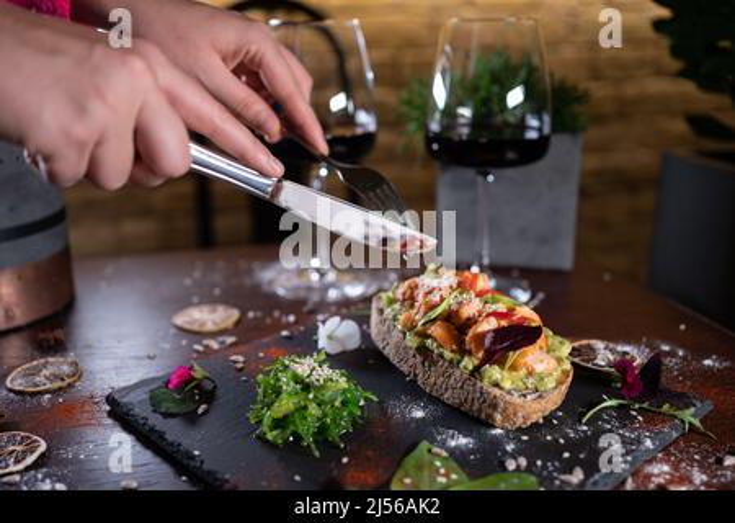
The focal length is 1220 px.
<question>I'm about to grab the glass of red wine located at (490, 110). How wide is it? Give it in metres. Leave out the unit.</question>
<answer>0.087</answer>
<question>the sandwich, width
Give it in metres. Leave out the unit.</question>
<answer>0.071</answer>
<question>Before I do anything, I need to know how wide the metal knife is. Give it in metres. Leave out the unit.</question>
<answer>0.017</answer>
<question>From where the camera stands, is the glass of red wine located at (490, 110) or the sandwich closer?</question>
<answer>sandwich</answer>
